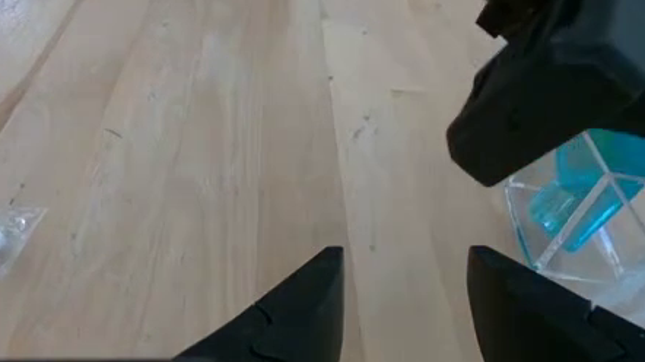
From where the picture was taken, the surface at (496, 66) is about 0.116 m away.
The nearer to the camera, of the surface at (388, 280) and the surface at (378, 143), is the surface at (388, 280).
The photo places the surface at (43, 136) at a depth of 0.270 m.
From the lens, the surface at (0, 332) is about 0.193 m away.
Looking through the camera, the surface at (15, 2) is about 0.362 m away.
